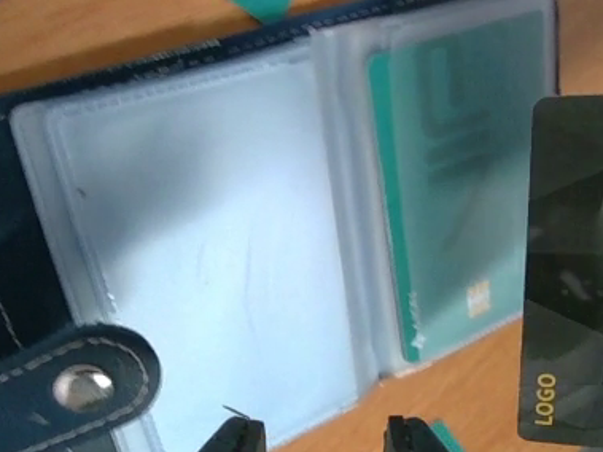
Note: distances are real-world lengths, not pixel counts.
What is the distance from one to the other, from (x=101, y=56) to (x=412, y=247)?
0.086 meters

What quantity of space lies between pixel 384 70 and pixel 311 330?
0.063m

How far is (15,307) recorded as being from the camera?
0.391ft

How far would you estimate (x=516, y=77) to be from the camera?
15.8 cm

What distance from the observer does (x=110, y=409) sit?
111 millimetres

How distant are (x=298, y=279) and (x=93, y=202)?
4.9 centimetres

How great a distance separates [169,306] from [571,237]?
84 mm

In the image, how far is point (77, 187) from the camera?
0.373ft

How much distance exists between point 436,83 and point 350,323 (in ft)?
0.205

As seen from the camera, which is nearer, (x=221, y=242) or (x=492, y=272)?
(x=221, y=242)

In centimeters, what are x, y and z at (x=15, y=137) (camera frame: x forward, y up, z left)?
(10.9, 1.5, 5.0)

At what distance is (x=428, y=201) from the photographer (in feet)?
0.516

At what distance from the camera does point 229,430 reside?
0.086m

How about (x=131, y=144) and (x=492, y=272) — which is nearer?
(x=131, y=144)

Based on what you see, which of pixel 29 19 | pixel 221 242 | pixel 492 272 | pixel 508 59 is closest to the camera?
pixel 29 19

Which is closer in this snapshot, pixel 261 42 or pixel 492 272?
pixel 261 42

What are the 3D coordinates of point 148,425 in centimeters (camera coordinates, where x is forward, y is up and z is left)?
(13.7, -4.4, 3.3)

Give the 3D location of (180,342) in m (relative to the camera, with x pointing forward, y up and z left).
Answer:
(0.134, -0.025, 0.026)

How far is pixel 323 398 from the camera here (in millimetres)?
160

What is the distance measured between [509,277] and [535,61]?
0.062 meters

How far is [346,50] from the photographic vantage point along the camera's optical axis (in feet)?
0.443

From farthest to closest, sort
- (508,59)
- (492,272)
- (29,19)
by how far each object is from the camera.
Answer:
(492,272) → (508,59) → (29,19)

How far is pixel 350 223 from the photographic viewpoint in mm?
147
